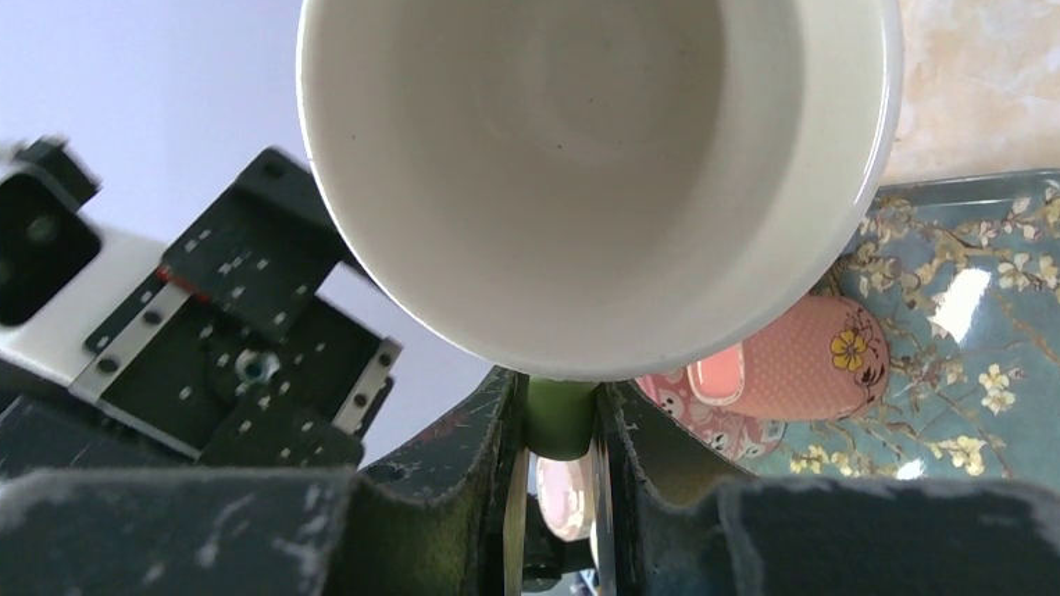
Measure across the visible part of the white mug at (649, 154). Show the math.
Actual size ≈ 8.3 cm
Opposite edges: (309, 154), (885, 154)
Apparent size = 885 - 309 = 576 px
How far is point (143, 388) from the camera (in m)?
0.206
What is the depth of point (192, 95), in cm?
62.7
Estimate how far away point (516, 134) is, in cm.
12.8
